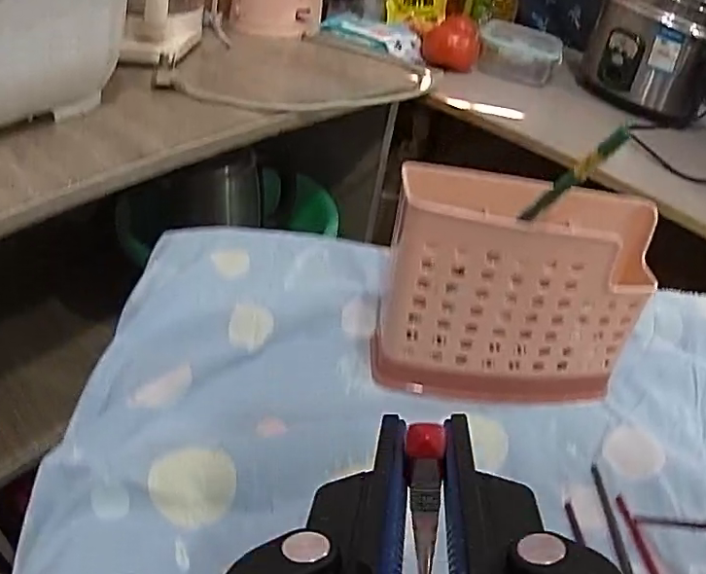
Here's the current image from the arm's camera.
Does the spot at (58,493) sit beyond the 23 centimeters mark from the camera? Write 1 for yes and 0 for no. 1
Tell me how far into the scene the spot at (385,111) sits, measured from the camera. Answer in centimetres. Estimated at 87.4 centimeters.
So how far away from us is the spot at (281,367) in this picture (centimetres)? I'd estimate 42.3 centimeters.
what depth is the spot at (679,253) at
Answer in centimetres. Somewhere near 74.7 centimeters.
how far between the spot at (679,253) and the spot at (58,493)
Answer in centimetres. Estimated: 78.5 centimeters.
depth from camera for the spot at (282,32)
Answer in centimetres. Estimated at 86.7 centimeters.
